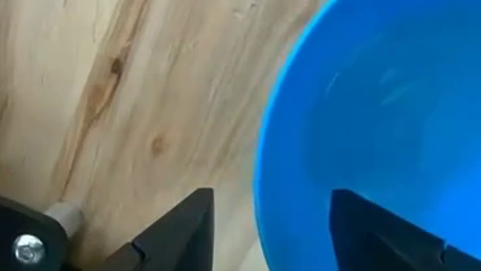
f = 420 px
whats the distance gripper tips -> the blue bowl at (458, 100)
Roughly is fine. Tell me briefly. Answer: The gap is 8 cm.
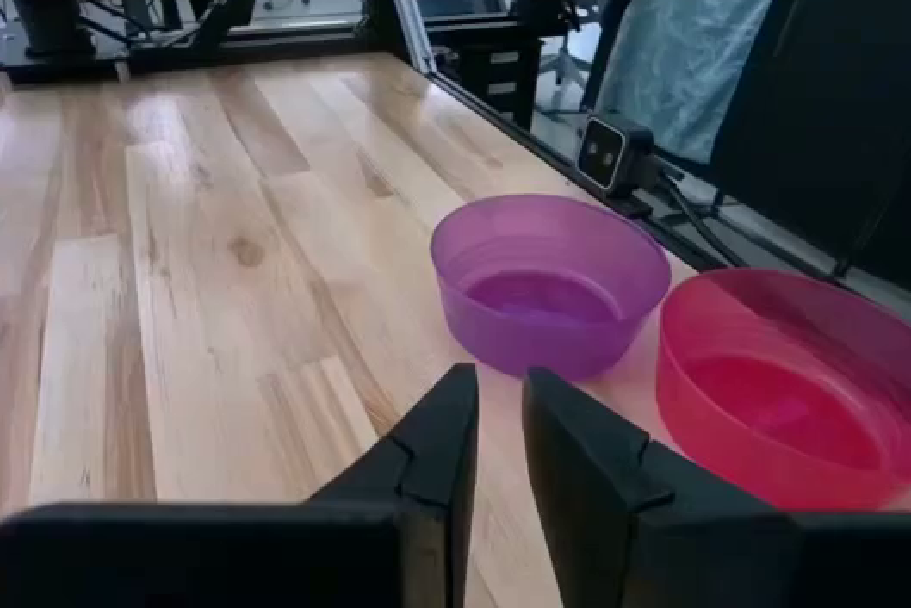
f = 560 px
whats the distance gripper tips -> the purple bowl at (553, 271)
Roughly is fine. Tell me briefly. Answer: The gap is 24 cm.
